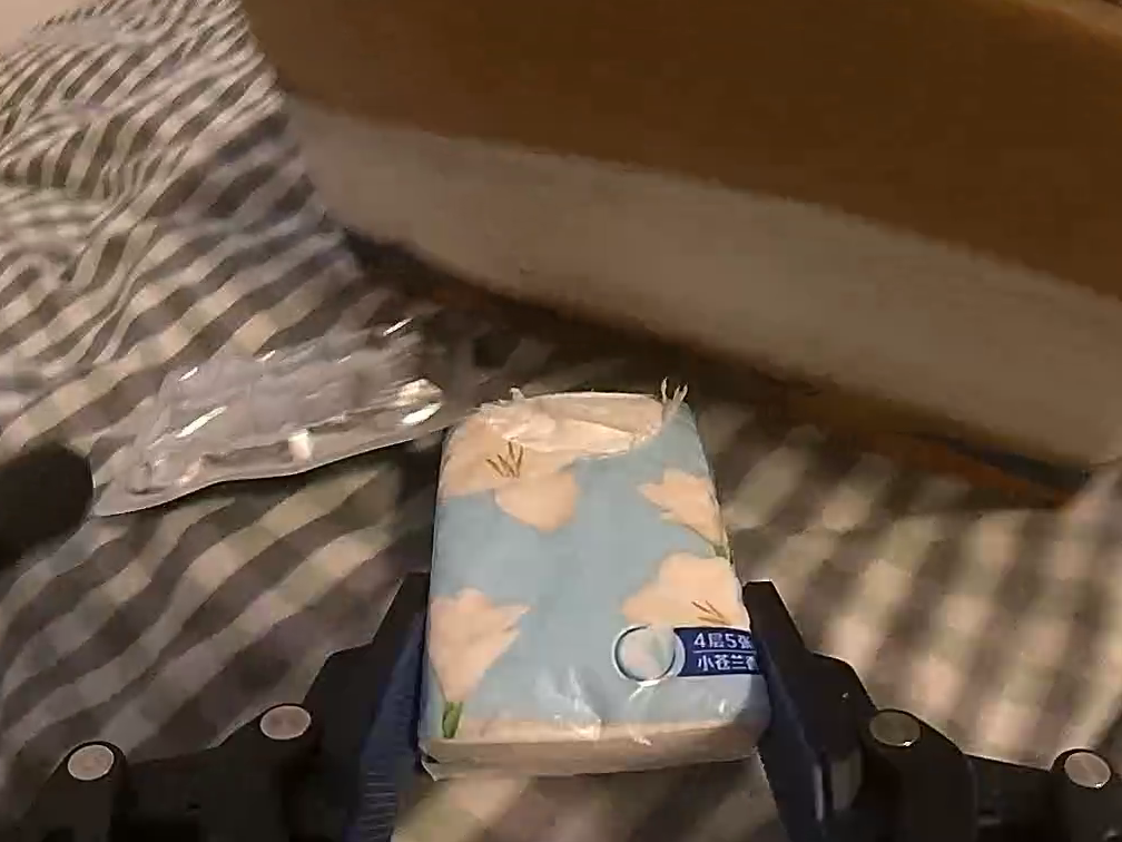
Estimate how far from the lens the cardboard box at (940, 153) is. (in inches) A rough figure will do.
3
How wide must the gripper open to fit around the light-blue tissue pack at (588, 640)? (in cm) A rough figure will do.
5
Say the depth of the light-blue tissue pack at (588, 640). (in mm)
94
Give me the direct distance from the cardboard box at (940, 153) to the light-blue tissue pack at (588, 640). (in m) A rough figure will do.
0.09
